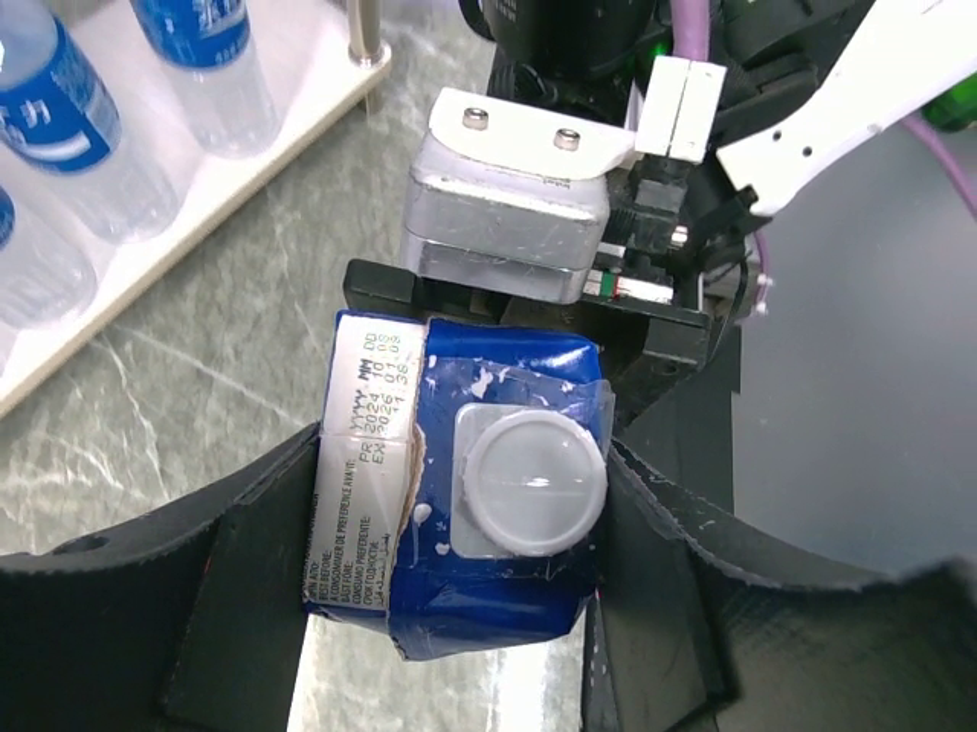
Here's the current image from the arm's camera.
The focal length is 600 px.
Operator: gripper pushed 5.1 inches where it points... still short of the bottle at pixel (202, 37)? Answer yes or no.
Robot: Yes.
Operator: Are my fingertips within 0.84 inches of the white cap at pixel (535, 479)? Answer yes or no.
Robot: No.
Operator: Estimate the left/right move needed to align the gripper with the bottle at pixel (202, 37).
Robot: 6.6 inches to the left.
